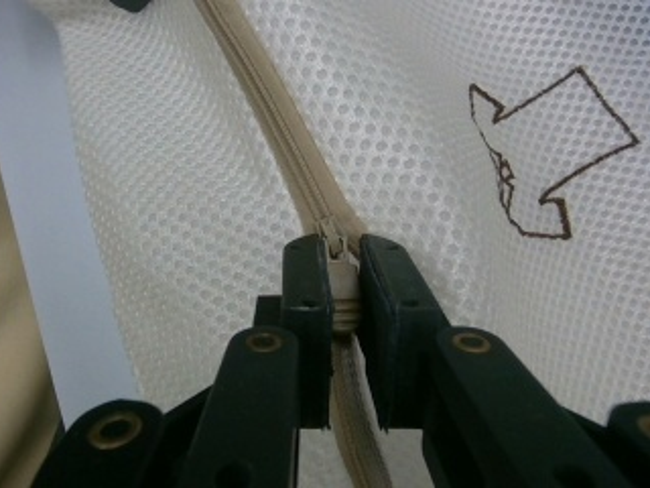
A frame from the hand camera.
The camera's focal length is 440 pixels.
Next, the distance between the zipper at pixel (279, 123) and the spot at pixel (252, 92). No need to be exact. Reply in plain English. It's about 2 cm.
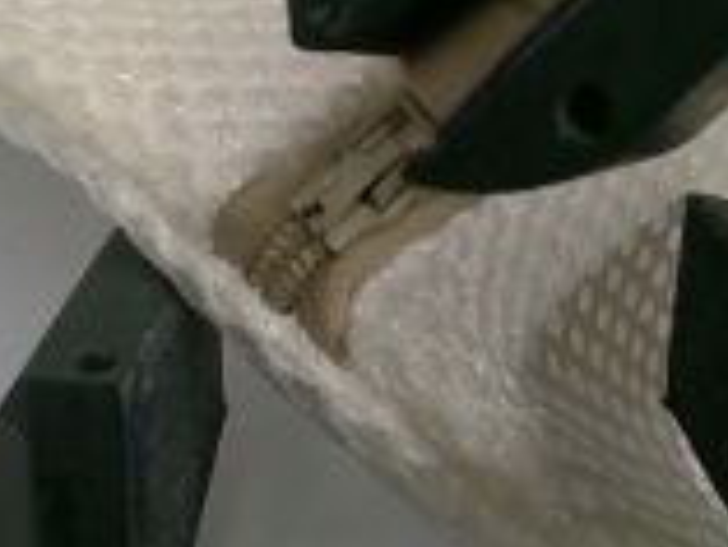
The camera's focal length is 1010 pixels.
Next, the distance between the zipper at pixel (345, 206) and the spot at pixel (572, 99). No need to be exact. Reply in plain English. It's about 3 cm.
